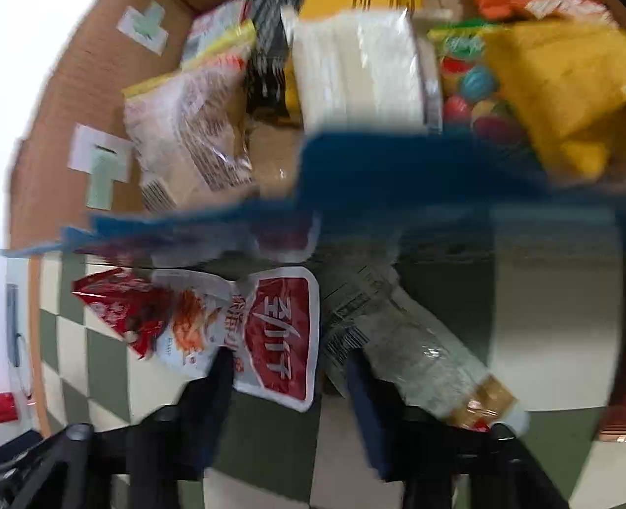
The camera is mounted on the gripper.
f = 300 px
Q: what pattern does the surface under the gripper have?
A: it has a checkered pattern of dark green and off-white squares.
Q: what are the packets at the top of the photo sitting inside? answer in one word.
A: box
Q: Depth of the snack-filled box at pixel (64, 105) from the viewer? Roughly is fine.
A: ~0.10 m
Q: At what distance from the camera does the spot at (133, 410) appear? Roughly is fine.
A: ~0.17 m
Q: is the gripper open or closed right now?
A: it's open
